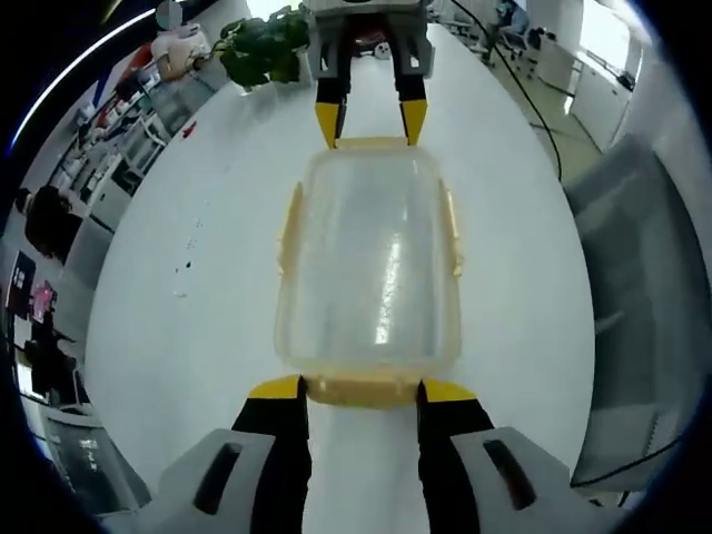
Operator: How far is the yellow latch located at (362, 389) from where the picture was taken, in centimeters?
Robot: 10.7
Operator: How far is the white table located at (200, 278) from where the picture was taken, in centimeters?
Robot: 29.5
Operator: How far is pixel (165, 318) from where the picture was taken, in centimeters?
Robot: 28.1
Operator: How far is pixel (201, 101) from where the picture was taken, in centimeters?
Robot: 80.7
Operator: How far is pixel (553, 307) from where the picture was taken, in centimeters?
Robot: 20.2
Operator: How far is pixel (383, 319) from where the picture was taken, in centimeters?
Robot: 19.5
